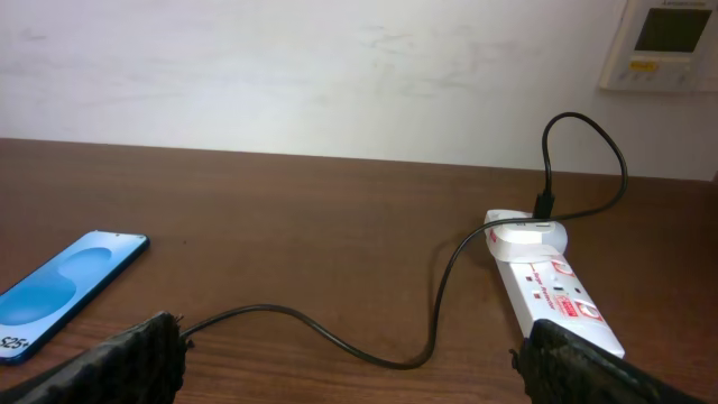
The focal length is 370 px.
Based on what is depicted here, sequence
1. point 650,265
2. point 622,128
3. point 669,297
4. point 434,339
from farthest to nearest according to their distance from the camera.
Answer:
point 622,128
point 650,265
point 669,297
point 434,339

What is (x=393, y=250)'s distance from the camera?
0.404 meters

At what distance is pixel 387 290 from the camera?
1.148 feet

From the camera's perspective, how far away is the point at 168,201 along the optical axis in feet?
1.570

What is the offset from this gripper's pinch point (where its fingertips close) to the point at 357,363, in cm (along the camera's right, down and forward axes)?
(0.1, 9.0, 18.4)

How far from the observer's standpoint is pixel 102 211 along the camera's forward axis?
45.0cm

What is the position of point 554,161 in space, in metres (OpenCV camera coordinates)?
(0.337, -0.067, 0.613)

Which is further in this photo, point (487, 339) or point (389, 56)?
point (389, 56)

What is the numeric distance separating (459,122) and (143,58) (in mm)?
513

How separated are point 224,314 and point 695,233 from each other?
1.875 ft

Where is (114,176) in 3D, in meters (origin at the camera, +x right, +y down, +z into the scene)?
(-0.356, -0.035, 0.534)

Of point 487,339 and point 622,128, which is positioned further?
point 622,128

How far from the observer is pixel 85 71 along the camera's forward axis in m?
0.584

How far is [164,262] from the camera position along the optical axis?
14.65 inches

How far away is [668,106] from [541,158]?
19.4cm

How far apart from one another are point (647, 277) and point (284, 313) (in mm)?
378

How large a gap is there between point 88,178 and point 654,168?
89.5cm

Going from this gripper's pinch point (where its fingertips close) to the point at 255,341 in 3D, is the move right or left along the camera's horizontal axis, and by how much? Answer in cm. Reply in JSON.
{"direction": "left", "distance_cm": 8.1}

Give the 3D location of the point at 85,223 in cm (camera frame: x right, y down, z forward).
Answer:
(-31.9, 2.7, 42.7)

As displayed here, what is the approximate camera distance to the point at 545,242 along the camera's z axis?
343 millimetres

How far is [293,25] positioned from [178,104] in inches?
9.27

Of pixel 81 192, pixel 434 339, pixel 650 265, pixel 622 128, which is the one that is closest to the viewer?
pixel 434 339

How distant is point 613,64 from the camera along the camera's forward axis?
0.522 meters

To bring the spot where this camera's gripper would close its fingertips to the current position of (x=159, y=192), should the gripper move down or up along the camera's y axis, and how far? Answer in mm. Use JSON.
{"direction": "up", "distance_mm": 46}

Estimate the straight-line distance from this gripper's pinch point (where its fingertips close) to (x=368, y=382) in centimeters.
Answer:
19.7

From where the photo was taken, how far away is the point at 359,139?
612 millimetres

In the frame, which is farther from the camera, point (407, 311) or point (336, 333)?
point (407, 311)
